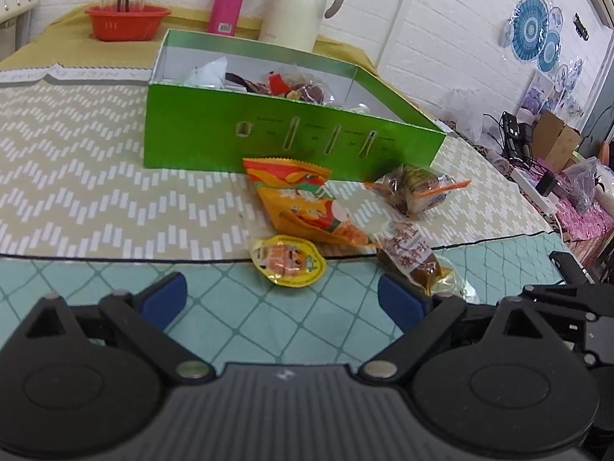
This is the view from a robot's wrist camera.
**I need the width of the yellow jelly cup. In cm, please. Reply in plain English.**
4.4 centimetres or so.

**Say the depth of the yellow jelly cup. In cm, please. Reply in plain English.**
17.6 centimetres, roughly.

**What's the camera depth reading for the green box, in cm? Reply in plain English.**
Roughly 24.0 centimetres from the viewpoint.

